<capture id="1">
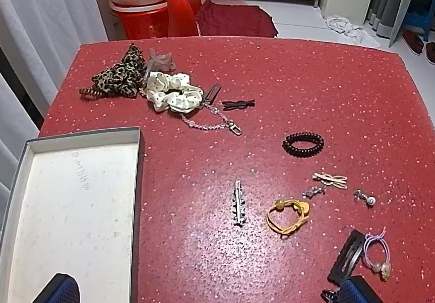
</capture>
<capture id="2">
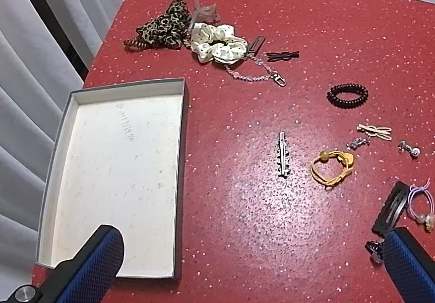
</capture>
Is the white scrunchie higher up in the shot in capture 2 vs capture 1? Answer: Yes.
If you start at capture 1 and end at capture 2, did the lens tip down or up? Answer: Down.
